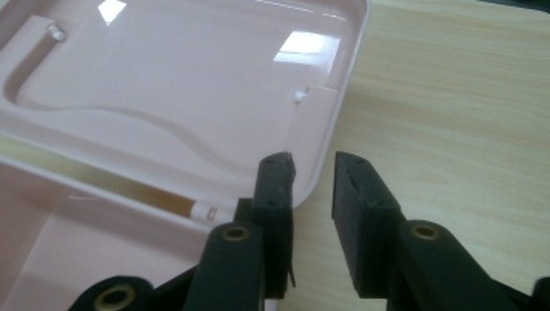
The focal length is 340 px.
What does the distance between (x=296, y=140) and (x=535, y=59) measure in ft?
0.817

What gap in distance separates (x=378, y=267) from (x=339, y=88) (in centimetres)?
11.6

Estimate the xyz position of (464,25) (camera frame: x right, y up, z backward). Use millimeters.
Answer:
(169, 116, -294)

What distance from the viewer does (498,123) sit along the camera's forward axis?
10.50 inches

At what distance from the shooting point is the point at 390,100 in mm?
282

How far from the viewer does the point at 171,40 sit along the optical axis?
0.217m

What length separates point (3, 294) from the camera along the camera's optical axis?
266 millimetres

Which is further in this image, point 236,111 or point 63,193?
point 63,193

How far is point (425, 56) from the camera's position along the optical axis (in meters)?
0.290

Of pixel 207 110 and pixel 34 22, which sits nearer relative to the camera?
pixel 207 110

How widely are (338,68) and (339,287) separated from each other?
15.8cm

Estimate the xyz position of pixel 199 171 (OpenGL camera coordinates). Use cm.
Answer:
(-4.1, -0.9, -18.2)

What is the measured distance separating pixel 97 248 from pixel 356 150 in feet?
0.735

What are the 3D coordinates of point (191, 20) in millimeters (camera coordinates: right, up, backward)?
(-55, 89, -222)

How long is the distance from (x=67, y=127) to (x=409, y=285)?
200 millimetres

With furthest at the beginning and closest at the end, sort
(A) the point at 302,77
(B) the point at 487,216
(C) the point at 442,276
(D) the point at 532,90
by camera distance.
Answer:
(D) the point at 532,90
(B) the point at 487,216
(A) the point at 302,77
(C) the point at 442,276

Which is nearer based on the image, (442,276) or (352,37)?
(442,276)

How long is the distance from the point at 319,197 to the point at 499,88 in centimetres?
17.7

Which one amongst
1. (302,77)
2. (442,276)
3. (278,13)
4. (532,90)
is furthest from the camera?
(532,90)

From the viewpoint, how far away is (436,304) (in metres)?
0.051

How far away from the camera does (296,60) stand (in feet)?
0.652

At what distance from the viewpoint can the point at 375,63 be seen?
0.293 m

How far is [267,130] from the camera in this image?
0.615 ft
